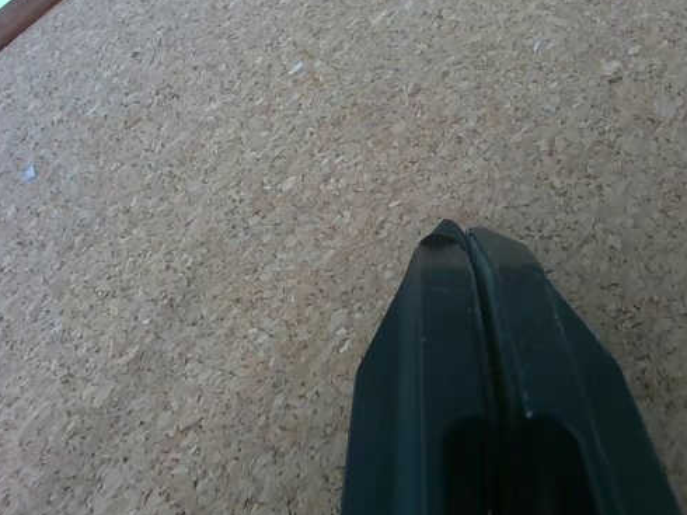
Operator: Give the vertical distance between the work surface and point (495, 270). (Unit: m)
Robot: 0.020 m.
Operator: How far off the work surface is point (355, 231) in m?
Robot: 0.000 m.
